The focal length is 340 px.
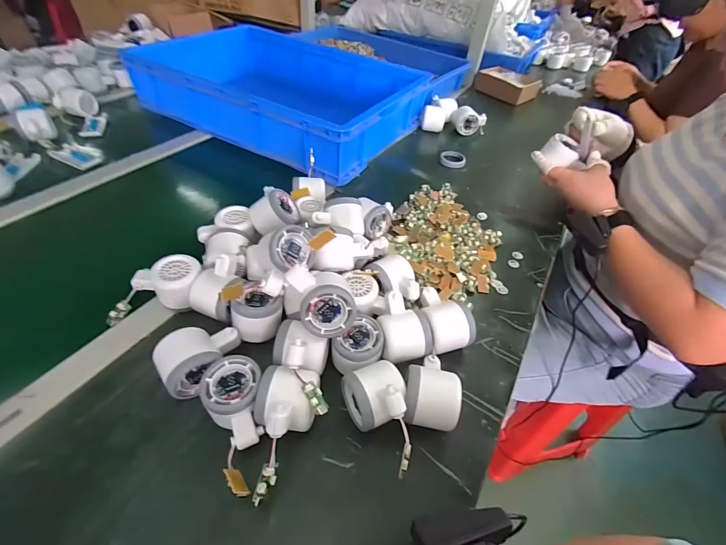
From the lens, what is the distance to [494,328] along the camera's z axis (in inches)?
18.24

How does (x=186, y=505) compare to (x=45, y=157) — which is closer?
(x=186, y=505)

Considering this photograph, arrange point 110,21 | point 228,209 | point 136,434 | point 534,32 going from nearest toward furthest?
point 136,434 → point 228,209 → point 534,32 → point 110,21

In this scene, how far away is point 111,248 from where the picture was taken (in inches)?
27.70

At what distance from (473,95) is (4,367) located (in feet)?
4.186

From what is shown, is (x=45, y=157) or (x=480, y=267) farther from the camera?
(x=45, y=157)

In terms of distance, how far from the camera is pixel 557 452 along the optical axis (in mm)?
897

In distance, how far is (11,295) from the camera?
0.544m

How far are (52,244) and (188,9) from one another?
908mm

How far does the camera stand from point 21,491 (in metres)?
0.309

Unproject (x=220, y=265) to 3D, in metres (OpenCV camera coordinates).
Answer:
(-0.173, -0.009, 0.413)

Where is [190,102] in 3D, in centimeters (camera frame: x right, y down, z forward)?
(-38.0, -37.3, 74.8)

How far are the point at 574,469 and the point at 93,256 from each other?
4.368 feet

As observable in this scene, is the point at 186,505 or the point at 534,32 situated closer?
the point at 186,505

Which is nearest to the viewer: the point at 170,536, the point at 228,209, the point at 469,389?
the point at 170,536

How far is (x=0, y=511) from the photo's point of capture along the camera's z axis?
299 millimetres

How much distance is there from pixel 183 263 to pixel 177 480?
24.0 centimetres

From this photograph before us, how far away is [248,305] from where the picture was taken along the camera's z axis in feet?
1.303

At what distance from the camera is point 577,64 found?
133.3 cm

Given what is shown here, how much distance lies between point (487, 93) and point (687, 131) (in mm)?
640

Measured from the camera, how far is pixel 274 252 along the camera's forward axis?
1.253 ft

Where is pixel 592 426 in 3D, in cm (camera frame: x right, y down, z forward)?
(67.2, 45.3, 99.9)

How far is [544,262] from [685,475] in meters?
1.017
